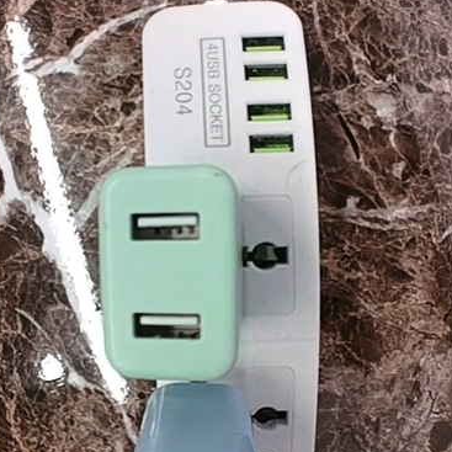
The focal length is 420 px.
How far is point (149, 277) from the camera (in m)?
0.07
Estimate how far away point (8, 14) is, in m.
0.15
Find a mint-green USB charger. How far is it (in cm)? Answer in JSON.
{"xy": [169, 272], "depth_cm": 7.4}
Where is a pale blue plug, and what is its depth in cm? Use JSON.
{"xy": [193, 451], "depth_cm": 7.7}
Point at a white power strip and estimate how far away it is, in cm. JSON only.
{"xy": [214, 76], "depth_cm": 11.4}
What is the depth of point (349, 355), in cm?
14.7
